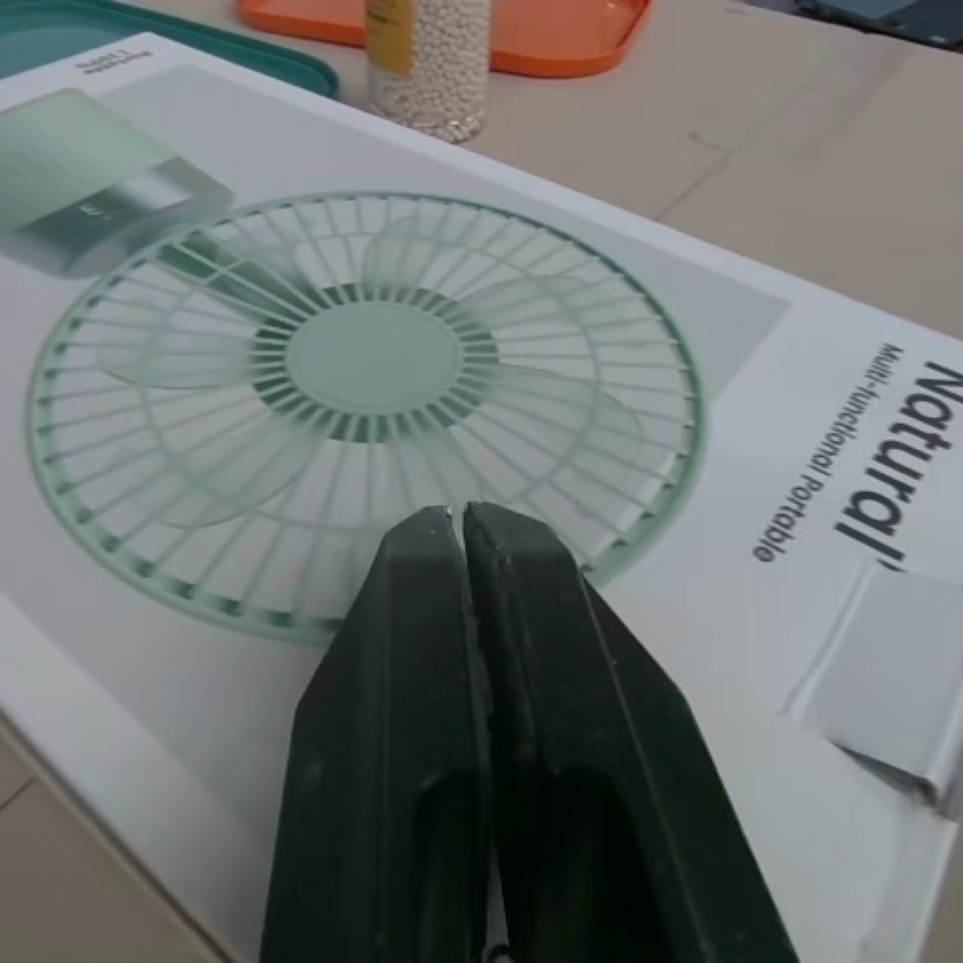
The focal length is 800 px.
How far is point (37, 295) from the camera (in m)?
0.141
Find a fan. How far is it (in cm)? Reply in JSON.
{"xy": [301, 372], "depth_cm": 13.2}
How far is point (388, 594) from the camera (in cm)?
7.6
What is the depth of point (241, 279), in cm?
14.7
